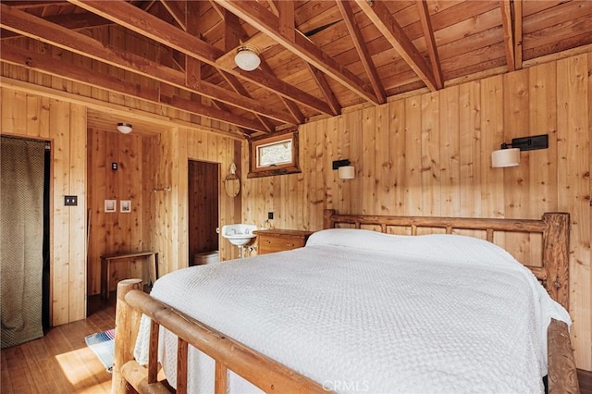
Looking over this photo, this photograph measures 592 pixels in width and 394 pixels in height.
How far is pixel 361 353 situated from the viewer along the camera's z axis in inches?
30.4

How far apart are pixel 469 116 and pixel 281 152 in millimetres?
2516

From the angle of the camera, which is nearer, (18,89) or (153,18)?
(153,18)

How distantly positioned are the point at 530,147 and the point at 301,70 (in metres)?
2.52

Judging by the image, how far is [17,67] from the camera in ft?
8.78

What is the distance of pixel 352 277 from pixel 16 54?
310 centimetres

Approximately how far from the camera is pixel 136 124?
3.91 metres

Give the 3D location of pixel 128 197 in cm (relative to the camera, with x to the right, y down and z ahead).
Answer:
(-274, 1, 439)

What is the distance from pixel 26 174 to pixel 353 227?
3.51 metres

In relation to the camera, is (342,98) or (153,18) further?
(342,98)

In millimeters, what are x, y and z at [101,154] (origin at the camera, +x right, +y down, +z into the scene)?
(-2979, -644, 4117)

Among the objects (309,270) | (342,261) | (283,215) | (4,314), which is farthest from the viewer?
(283,215)

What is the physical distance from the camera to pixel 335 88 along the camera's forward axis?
3449 mm

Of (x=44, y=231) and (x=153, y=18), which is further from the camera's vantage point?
(x=44, y=231)

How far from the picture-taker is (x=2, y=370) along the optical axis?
2.08 metres

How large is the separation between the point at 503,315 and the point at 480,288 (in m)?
0.36

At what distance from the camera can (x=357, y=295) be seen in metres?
1.25

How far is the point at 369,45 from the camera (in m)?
2.84

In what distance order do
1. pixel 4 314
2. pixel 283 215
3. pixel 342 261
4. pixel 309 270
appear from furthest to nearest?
pixel 283 215
pixel 4 314
pixel 342 261
pixel 309 270

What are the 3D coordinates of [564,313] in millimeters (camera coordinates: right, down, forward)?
(1740, 758, 1743)

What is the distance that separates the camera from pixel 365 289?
1.34m

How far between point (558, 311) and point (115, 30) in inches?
210

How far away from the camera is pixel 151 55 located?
392 cm
